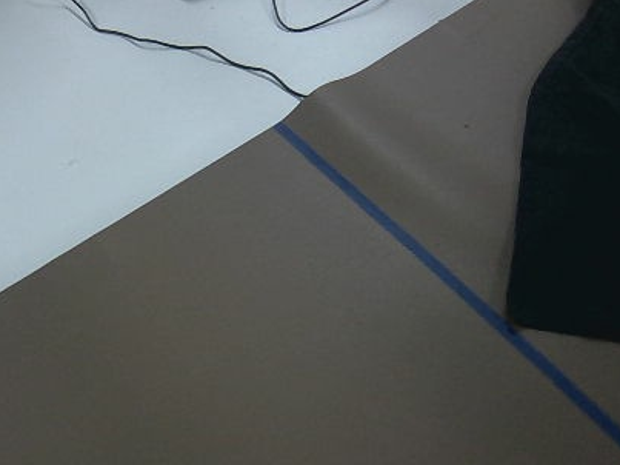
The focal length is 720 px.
<question>Can you tell how far the spot at 108,159 is from the camera in centimetres? Number only.</question>
<answer>78.9</answer>
<question>distance camera the spot at 570,277
(Unit: centimetres) Number only.</question>
<answer>54.7</answer>
<question>Who is nearer to the camera, the spot at 462,314 or the spot at 511,54?</question>
<answer>spot at 462,314</answer>
